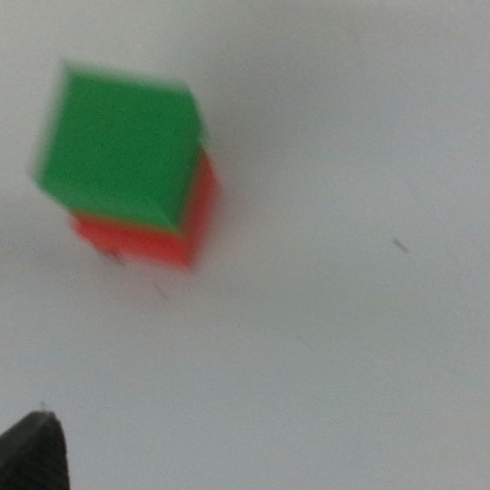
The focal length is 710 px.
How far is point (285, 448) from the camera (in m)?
0.34
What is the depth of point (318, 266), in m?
0.36
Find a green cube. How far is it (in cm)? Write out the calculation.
Position in the image: (120, 156)
Endpoints: (107, 217), (133, 79)
Apparent span = sqrt((133 - 107)^2 + (217 - 79)^2) = 140 px
Physical span ≈ 5.3 cm
Distance from the camera = focal length * physical span / apparent span = 710 * 5.3 / 140 = 26.9 cm
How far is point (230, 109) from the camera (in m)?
0.38
